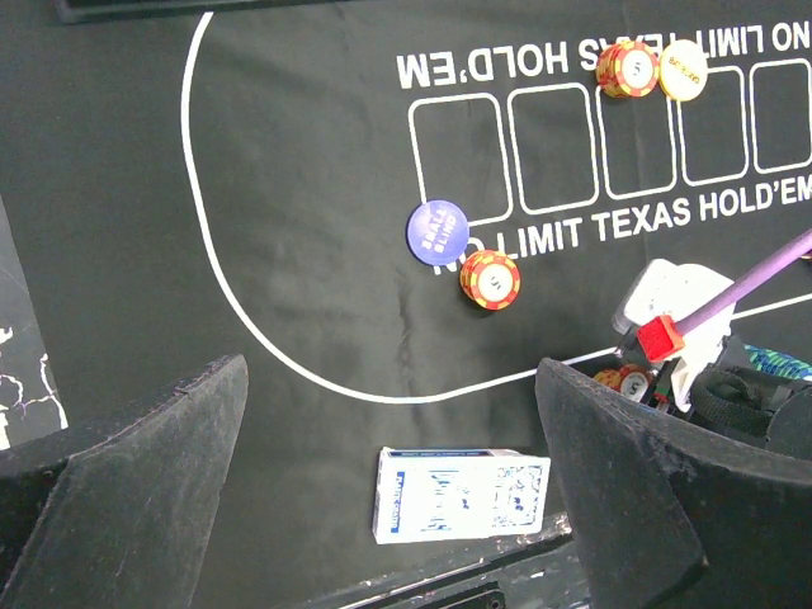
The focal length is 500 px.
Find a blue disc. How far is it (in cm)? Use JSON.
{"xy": [435, 230], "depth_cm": 36.5}
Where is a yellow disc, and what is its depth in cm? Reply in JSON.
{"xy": [681, 69], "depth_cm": 40.6}
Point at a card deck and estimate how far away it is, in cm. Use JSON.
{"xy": [462, 492], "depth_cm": 37.7}
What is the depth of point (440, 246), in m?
0.37
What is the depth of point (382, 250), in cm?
35.8
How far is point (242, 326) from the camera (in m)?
0.34
